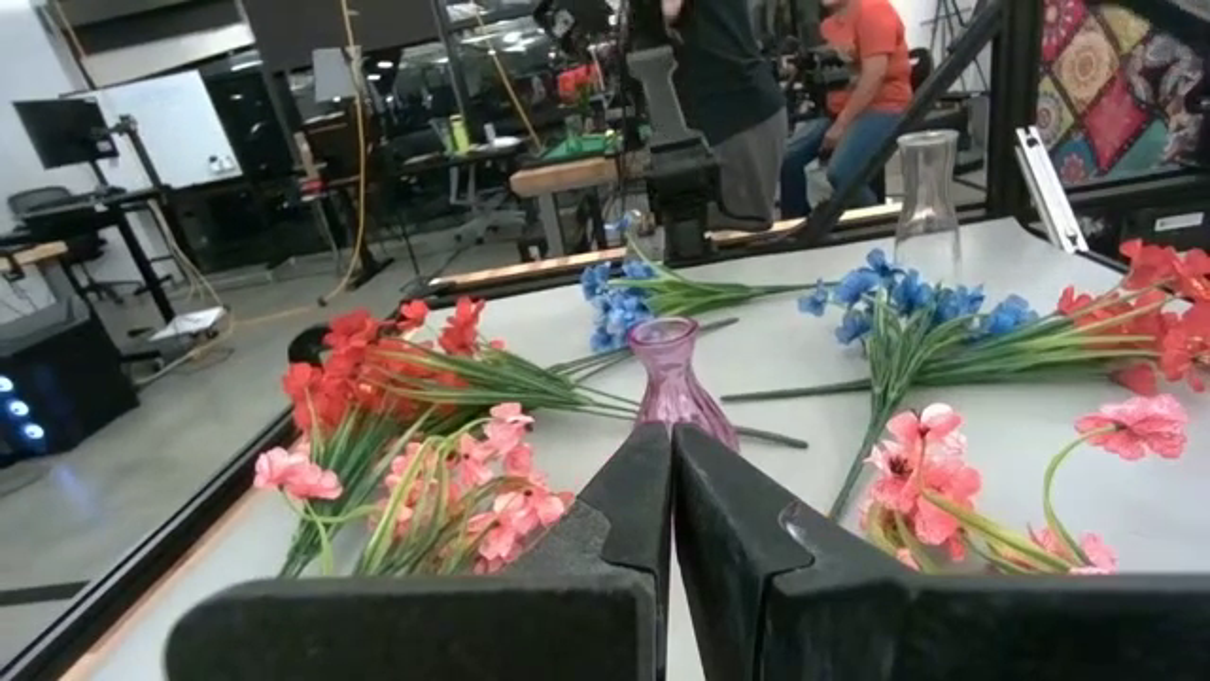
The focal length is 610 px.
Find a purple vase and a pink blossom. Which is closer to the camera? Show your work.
Purple vase: pixel (677, 403), depth ≈ 32.1 cm
Pink blossom: pixel (1148, 419), depth ≈ 25.8 cm
Comparison: 25.8 < 32.1
Answer: pink blossom
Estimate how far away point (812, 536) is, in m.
0.065
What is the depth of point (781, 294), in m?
0.624
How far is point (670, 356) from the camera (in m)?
0.309
